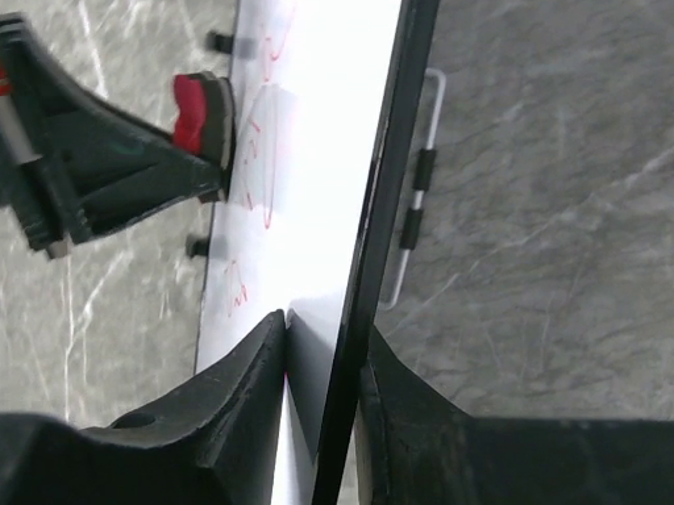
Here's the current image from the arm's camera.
The scene depth at point (69, 172) is 244 millimeters.
The distance between the lens and point (192, 392) is 88 millimeters.
The scene depth at point (506, 271) is 307 millimeters.
From the lens, point (77, 166) is about 247 millimeters away.
Looking at point (544, 451) and point (524, 84), the camera sits closer to point (544, 451).
A straight line from point (596, 42) to point (192, 392) would be 277 millimeters long.
